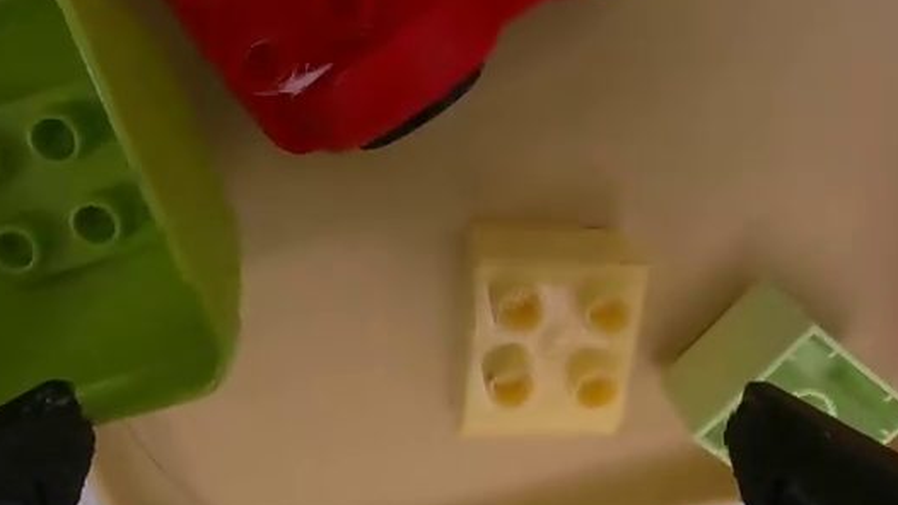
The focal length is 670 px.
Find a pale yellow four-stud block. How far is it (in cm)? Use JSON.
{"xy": [557, 335], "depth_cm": 12.7}
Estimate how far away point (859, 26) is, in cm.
13.0
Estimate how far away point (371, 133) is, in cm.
10.7
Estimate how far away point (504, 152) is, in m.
0.137
